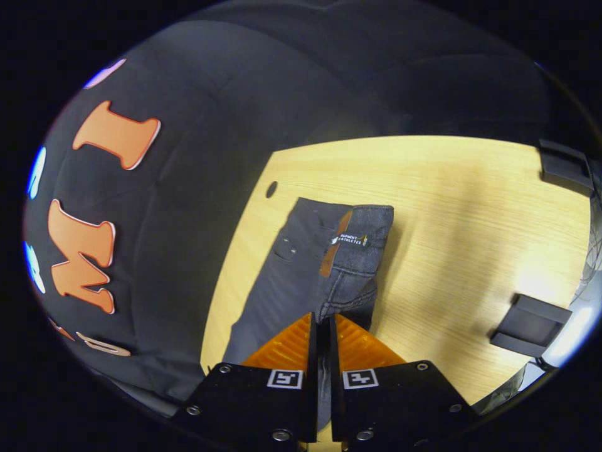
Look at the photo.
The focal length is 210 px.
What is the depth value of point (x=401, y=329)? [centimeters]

Point (x=401, y=329) sits about 17.6 cm away.

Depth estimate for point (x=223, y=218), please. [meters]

Roughly 0.631 m from the viewpoint.

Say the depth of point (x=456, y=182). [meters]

Roughly 0.184 m from the viewpoint.

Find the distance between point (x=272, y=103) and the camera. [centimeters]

That's 55.6 cm.

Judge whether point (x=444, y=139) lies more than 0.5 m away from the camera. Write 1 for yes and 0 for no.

0

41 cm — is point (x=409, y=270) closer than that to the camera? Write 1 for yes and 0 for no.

1

